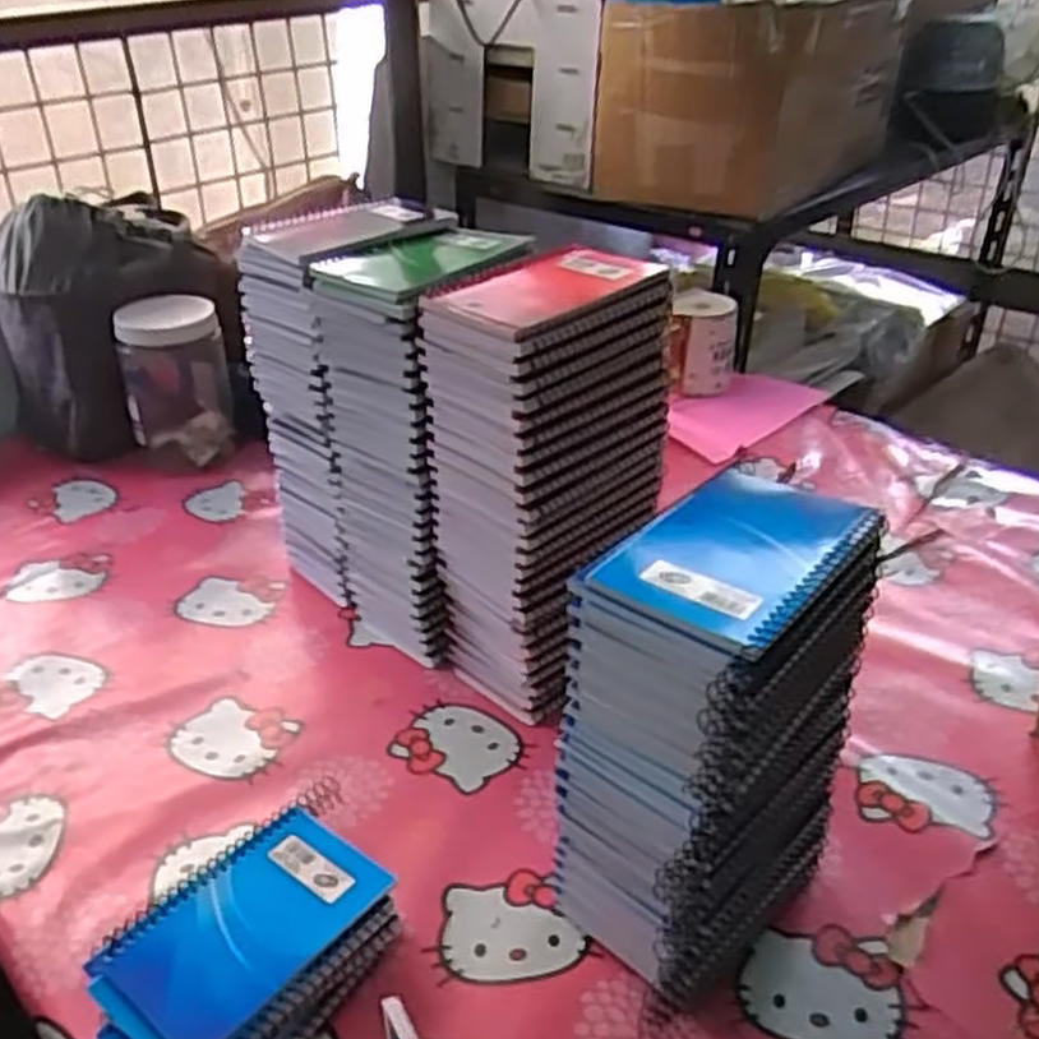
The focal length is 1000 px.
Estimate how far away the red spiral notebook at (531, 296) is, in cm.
59.9
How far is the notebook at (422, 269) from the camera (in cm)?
66.5
